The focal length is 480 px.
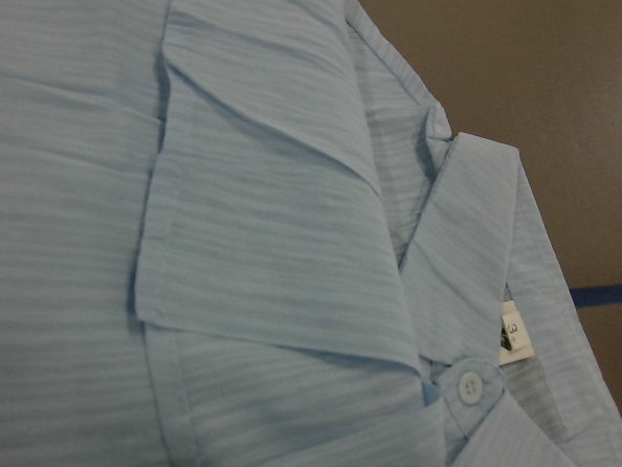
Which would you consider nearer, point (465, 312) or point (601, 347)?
point (465, 312)

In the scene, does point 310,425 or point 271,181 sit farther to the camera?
point 271,181

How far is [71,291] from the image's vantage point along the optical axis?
0.143m

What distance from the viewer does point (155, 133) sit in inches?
6.81

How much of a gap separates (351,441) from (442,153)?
5.76 inches

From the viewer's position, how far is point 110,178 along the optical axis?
16.1cm

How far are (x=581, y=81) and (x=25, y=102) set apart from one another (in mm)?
335

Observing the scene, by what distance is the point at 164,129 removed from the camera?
17.5 centimetres

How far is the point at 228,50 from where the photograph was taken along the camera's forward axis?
0.195m

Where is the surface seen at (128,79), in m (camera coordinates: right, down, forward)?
(-0.066, -0.056, 0.173)

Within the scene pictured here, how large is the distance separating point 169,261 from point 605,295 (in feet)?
0.754

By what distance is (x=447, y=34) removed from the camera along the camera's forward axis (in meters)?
0.286

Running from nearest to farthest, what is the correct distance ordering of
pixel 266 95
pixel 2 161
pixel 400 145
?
pixel 2 161 → pixel 266 95 → pixel 400 145

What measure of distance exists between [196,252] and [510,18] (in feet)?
0.905

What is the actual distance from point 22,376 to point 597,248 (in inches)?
11.01

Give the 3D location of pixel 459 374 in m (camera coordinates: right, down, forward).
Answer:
(0.059, 0.056, 0.195)

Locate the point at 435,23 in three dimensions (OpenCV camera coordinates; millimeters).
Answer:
(73, -123, 284)

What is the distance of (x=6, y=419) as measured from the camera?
0.127 metres

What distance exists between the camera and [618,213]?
0.965ft

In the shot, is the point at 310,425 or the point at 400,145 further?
the point at 400,145

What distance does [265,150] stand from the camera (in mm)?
191

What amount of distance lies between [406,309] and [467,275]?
1.89 inches

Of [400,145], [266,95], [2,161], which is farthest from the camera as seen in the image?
[400,145]
